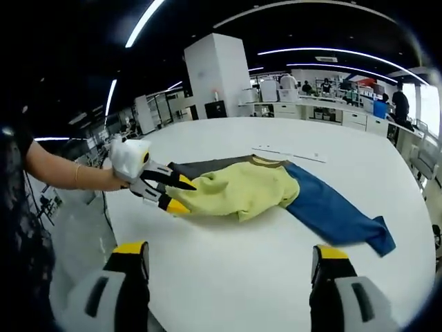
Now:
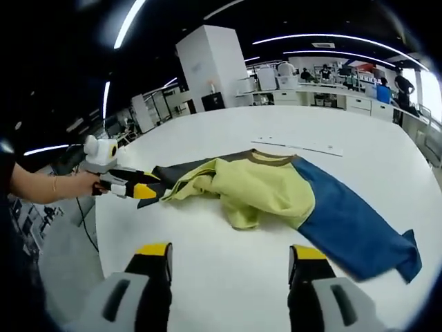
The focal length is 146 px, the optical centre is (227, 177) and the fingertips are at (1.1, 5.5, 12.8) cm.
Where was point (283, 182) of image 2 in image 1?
[276, 179]
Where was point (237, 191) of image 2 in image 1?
[240, 186]
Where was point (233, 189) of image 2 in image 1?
[236, 185]
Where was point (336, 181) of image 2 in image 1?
[317, 179]
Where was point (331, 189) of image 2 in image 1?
[312, 184]
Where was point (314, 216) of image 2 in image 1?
[298, 200]
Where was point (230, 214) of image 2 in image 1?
[232, 204]
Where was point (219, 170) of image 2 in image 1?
[225, 169]
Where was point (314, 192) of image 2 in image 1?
[299, 186]
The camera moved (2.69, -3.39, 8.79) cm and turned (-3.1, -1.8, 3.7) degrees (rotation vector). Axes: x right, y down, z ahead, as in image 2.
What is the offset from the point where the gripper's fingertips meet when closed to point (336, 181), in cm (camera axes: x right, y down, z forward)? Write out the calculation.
Same point in image 1: (317, 179)
Lens distortion: too large to triangulate
Estimated depth ~ 23.1 cm
Right of the camera ~ 21.6 cm
Down from the camera ~ 0.8 cm
From the fingertips = (right, down, depth) - fingertips = (21.6, 0.8, 23.1) - (1.1, 5.5, 12.8) = (20.5, -4.7, 10.3) cm
Between the fingers? no
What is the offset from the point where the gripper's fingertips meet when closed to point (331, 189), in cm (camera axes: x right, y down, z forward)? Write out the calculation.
Same point in image 1: (312, 184)
Lens distortion: significant, but it mostly cancels in the depth
Without the rotation = (312, 184) rotated by (3.1, 1.8, -3.7) degrees = (318, 170)
Parallax in y = 170 - 189 = -19 px
Pixels from centre = 170 - 177 = -7 px
Depth = (focal length * move down - pixels from centre * move ahead) / parallax = (146 * (-3.39) - (-7) * 8.79) / (-19) = (-494.94 - (-61.53)) / (-19) = -433.41 / (-19) = 22.8 cm
Right of the camera ~ 19.8 cm
Down from the camera ~ 2.2 cm
From the fingertips = (right, down, depth) - fingertips = (19.8, 2.2, 22.8) - (1.1, 5.5, 12.8) = (18.7, -3.3, 10.0) cm
Between the fingers? no
